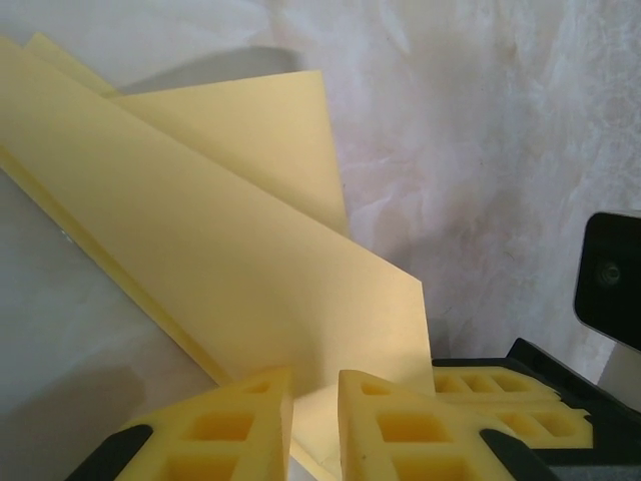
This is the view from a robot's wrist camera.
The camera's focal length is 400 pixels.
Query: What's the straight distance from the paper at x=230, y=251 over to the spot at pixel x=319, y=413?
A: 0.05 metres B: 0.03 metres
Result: A: 0.05 metres
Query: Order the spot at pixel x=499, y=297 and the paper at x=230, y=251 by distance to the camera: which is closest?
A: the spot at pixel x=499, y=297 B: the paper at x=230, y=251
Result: B: the paper at x=230, y=251
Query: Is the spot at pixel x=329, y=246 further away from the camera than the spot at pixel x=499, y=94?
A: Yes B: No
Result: B: No
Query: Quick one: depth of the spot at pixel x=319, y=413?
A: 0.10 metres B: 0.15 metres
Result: A: 0.10 metres
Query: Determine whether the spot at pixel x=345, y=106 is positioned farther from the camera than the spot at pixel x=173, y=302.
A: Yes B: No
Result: A: Yes
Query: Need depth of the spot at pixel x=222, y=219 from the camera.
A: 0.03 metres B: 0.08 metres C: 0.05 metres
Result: B: 0.08 metres
